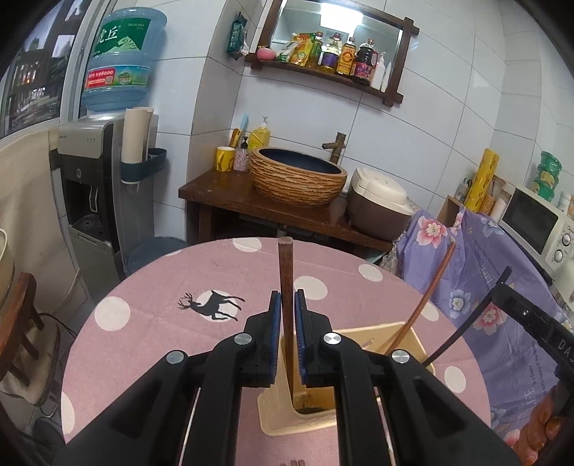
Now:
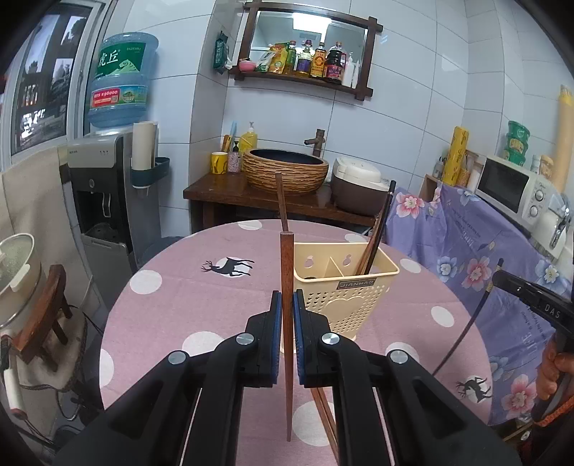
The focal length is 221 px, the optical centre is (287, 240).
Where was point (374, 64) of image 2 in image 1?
[406, 69]
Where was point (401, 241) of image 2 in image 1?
[417, 271]
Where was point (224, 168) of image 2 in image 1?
[230, 165]
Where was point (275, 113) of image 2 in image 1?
[292, 109]
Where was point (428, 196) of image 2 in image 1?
[447, 219]
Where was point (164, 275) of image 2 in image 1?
[133, 308]
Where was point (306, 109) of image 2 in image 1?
[327, 108]
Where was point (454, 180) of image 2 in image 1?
[477, 206]
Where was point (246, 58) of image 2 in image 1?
[267, 46]
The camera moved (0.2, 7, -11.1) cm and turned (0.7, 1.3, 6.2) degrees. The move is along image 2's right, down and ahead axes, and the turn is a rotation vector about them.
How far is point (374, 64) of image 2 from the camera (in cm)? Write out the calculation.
Same point in image 1: (406, 69)
Lens distortion: too large to triangulate
Estimated depth: about 86.1 cm
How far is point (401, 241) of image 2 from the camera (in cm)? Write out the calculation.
Same point in image 1: (417, 271)
Lens distortion: too large to triangulate
Estimated depth: about 81.0 cm
